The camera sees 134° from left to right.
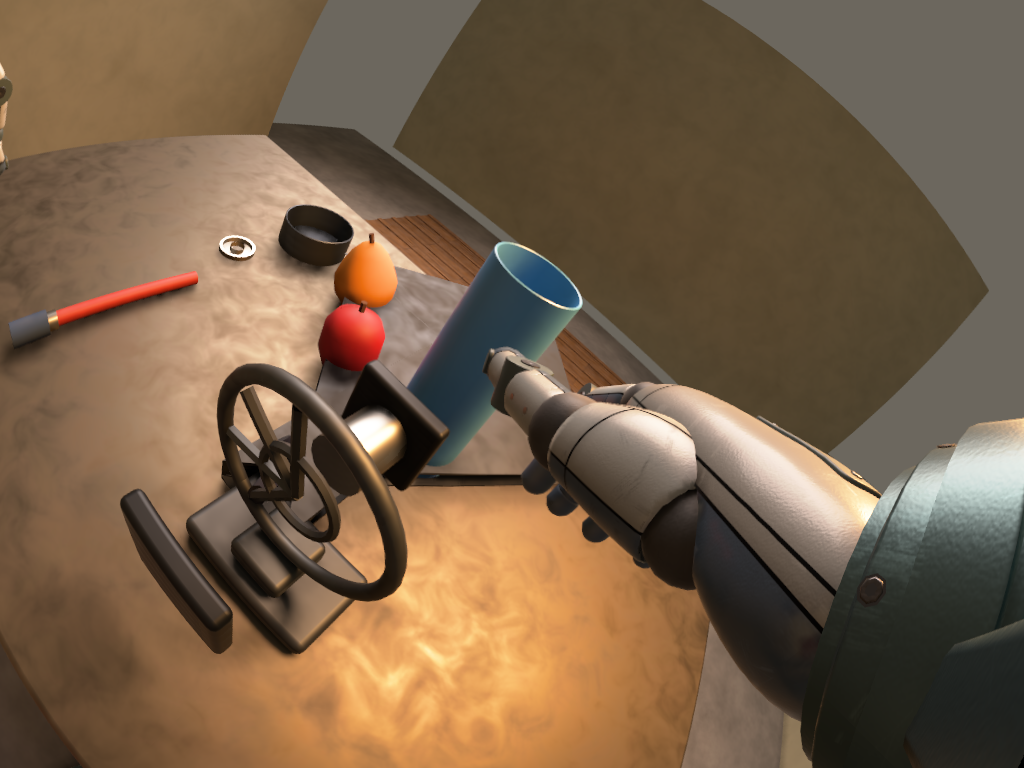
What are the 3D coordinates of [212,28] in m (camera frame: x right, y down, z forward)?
(-1.784, -2.118, 1.549)

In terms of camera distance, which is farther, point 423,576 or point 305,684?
point 423,576

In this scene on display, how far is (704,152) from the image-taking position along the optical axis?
3.006 m

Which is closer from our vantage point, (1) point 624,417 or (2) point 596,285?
(1) point 624,417

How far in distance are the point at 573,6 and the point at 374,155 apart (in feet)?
7.738

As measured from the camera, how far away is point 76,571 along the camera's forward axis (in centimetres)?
24.3

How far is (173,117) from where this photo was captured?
5.968 ft

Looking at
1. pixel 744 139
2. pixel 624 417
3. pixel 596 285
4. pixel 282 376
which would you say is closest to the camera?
pixel 624 417

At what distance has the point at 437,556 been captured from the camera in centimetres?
51.8

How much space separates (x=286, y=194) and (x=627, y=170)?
319.1 cm

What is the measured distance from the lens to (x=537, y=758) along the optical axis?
0.379 meters

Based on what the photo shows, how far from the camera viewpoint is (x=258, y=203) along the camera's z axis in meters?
0.798

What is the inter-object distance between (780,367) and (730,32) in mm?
2947

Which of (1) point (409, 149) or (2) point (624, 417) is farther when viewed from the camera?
(1) point (409, 149)

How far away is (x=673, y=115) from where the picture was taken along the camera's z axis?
9.797 feet

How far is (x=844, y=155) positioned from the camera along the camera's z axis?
247.6 centimetres

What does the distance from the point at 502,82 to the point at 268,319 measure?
393.5 centimetres

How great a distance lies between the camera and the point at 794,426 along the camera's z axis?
346.5 centimetres

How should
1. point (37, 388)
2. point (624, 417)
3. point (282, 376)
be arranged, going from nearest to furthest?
point (624, 417)
point (282, 376)
point (37, 388)

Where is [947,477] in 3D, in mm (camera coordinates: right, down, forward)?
(50, 11, 32)

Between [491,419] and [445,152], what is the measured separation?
160.38 inches

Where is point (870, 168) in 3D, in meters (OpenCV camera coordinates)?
(2.909, -1.749, 2.404)

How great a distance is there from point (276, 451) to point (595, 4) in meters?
4.328
